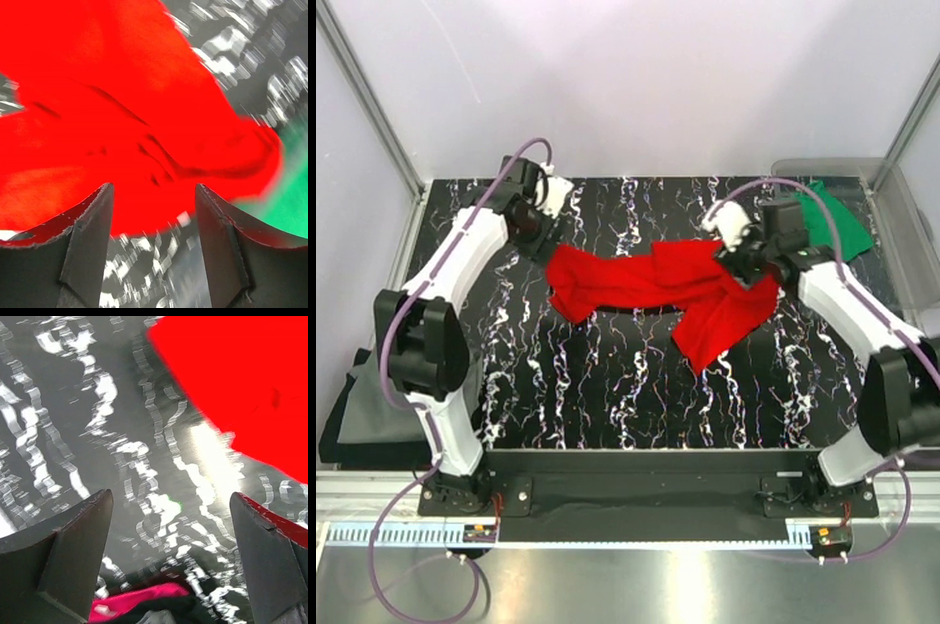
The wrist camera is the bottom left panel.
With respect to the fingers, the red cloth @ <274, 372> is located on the right.
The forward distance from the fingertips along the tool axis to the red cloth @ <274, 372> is 12.2cm.
